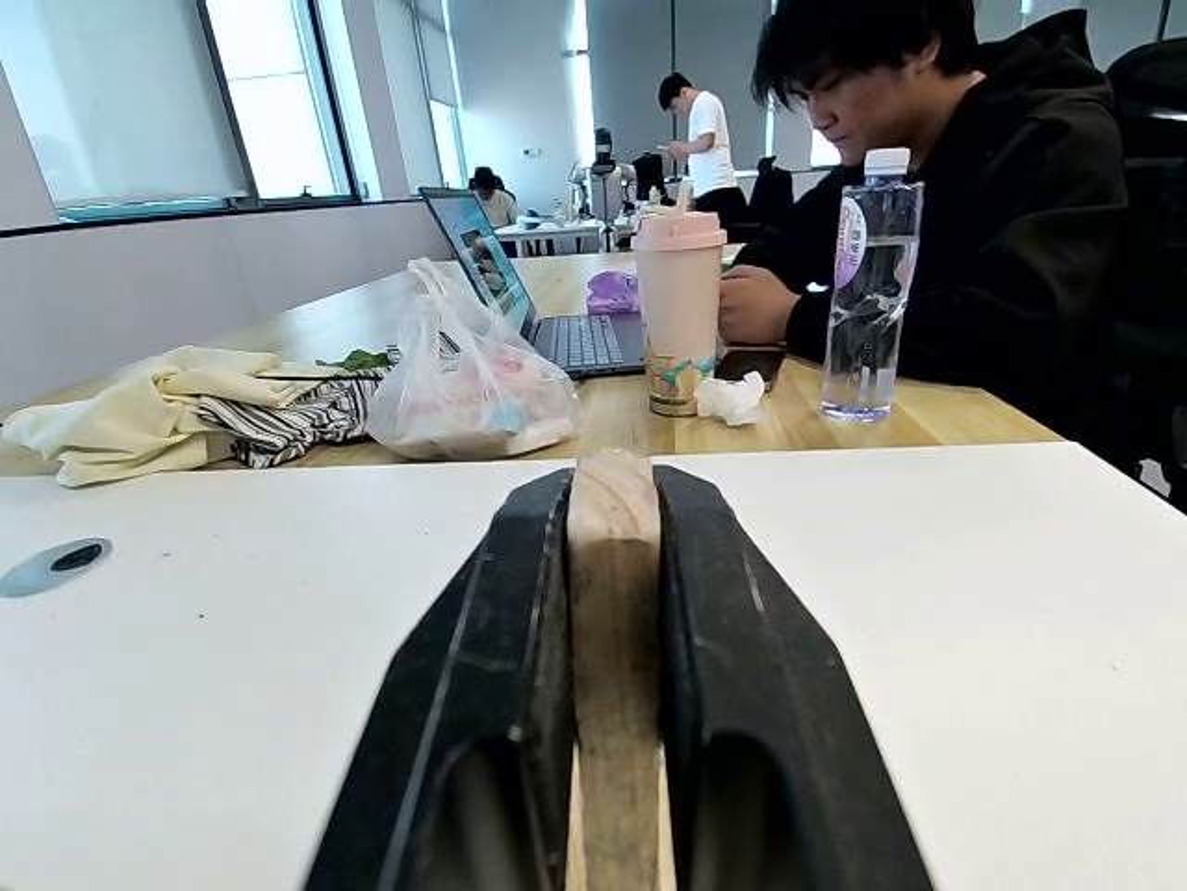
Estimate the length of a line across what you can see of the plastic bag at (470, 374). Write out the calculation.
Physical span ≈ 17.0 cm
Opposite edges: (401, 354), (578, 406)
Span in pixels = √((578 − 401)² + (406 − 354)²) = 184 px
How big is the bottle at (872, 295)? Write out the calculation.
Physical span ≈ 22.3 cm
Opposite edges: (859, 420), (888, 149)
Span in pixels = √((888 − 859)² + (420 − 149)²) = 273 px
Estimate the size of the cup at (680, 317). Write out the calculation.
Physical span ≈ 18.7 cm
Opposite edges: (680, 214), (680, 416)
Span in pixels = 416 − 214 = 202 px
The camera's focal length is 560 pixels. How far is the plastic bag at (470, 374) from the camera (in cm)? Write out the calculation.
Distance from the camera = focal length × physical span ÷ span in pixels = 560 × 17.0 ÷ 184 = 51.7 cm
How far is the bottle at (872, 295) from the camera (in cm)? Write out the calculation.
Distance from the camera = focal length × physical span ÷ span in pixels = 560 × 22.3 ÷ 273 = 45.7 cm
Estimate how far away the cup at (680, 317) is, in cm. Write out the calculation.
Distance from the camera = focal length × physical span ÷ span in pixels = 560 × 18.7 ÷ 202 = 51.8 cm
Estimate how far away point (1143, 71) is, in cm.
71.4
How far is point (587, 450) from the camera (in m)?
0.525
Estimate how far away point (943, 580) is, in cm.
29.7
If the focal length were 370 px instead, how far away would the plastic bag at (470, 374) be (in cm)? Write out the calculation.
Distance from the camera = focal length × physical span ÷ span in pixels = 370 × 17.0 ÷ 184 = 34.2 cm
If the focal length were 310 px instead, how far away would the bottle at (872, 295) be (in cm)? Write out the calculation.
Distance from the camera = focal length × physical span ÷ span in pixels = 310 × 22.3 ÷ 273 = 25.3 cm
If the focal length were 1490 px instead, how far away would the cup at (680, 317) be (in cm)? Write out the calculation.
Distance from the camera = focal length × physical span ÷ span in pixels = 1490 × 18.7 ÷ 202 = 137.9 cm
